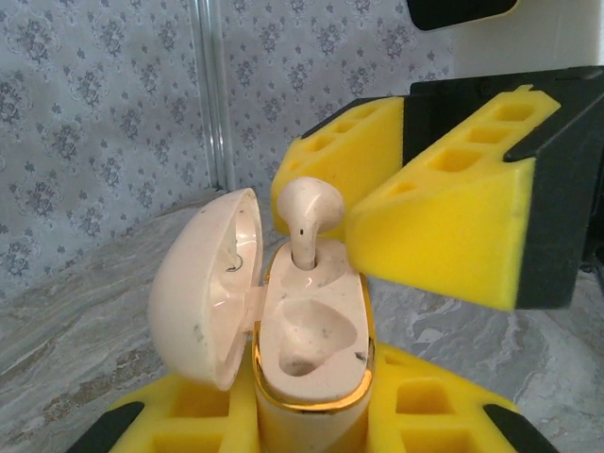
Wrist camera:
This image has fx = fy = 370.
more distant of the spot at [273, 24] / the open charging case near [311, 344]: The spot at [273, 24]
direct distance the spot at [233, 45]–the open charging case near [311, 344]: 75.5 cm
farther from viewpoint the spot at [90, 366] vs the spot at [233, 45]: The spot at [233, 45]
front-most of the spot at [200, 399], the spot at [115, 63]: The spot at [200, 399]
the spot at [561, 33] compared to the spot at [405, 308], nearer: The spot at [561, 33]
the spot at [405, 308] to the spot at [115, 63] straight line: 56.3 cm
